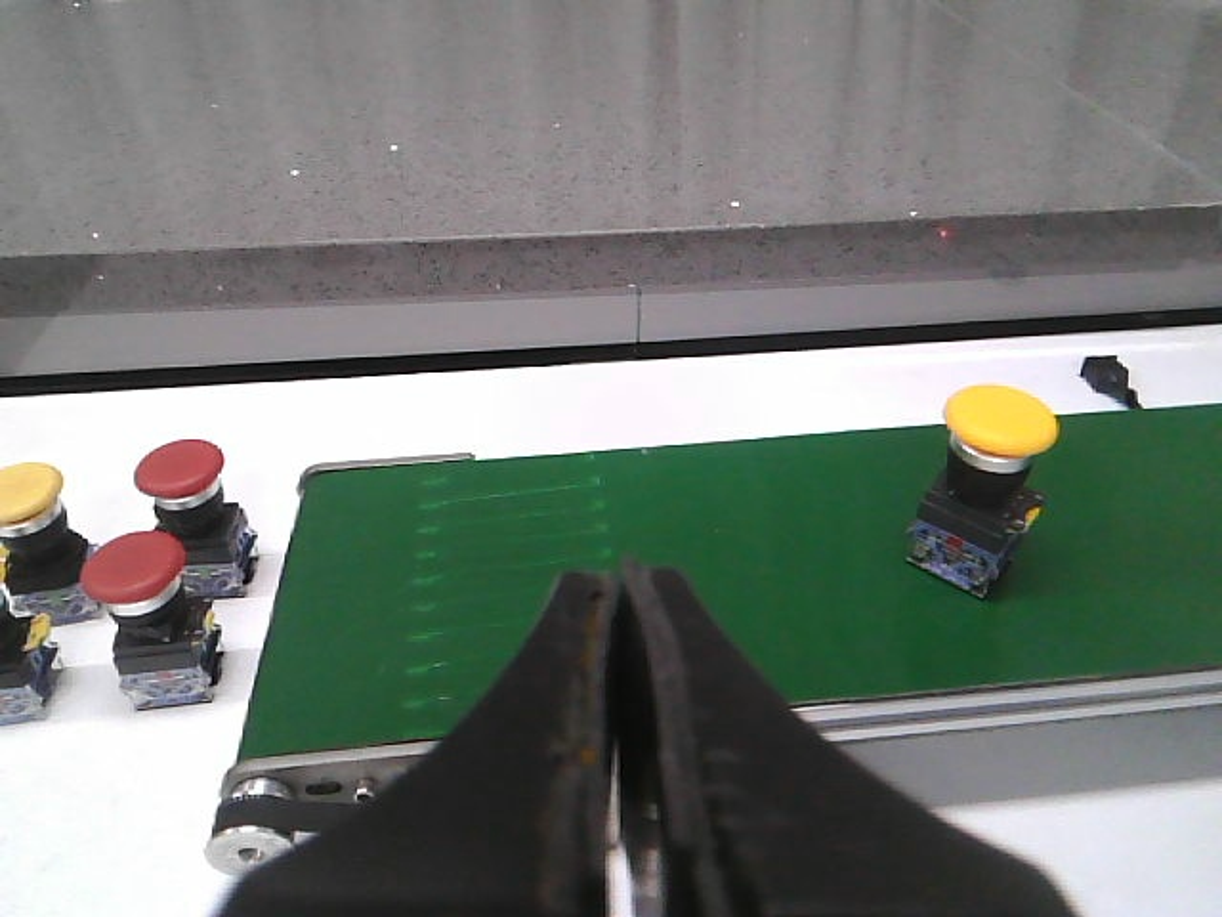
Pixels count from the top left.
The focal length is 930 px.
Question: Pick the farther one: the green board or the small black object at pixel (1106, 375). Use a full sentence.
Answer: Between the small black object at pixel (1106, 375) and the green board, the one that lies farther from the camera is the small black object.

